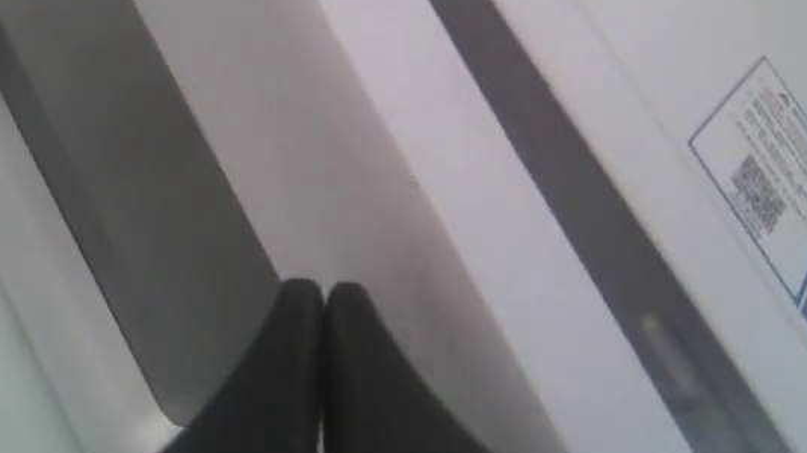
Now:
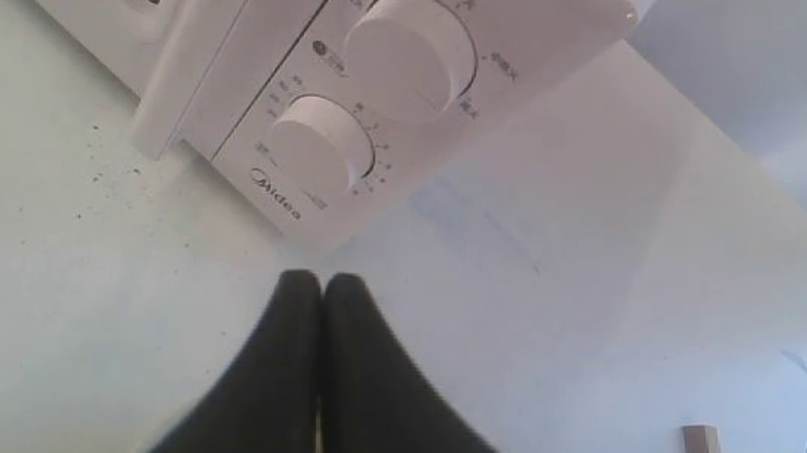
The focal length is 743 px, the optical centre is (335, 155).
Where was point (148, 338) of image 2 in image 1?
out of view
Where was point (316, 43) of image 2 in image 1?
out of view
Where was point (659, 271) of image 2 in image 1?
out of view
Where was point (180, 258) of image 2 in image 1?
out of view
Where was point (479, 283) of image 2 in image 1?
out of view
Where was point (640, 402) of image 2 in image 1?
out of view
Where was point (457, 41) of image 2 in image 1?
out of view
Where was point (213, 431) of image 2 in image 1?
on the gripper
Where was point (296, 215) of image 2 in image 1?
out of view
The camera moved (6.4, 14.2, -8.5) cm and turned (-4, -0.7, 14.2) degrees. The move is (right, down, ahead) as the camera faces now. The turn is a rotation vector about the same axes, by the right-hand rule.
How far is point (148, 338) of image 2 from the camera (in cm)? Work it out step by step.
In image 1: out of view, so can't triangulate
Depth ≈ 37.6 cm
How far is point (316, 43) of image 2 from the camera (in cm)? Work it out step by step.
In image 1: out of view, so can't triangulate
Depth ≈ 30.2 cm
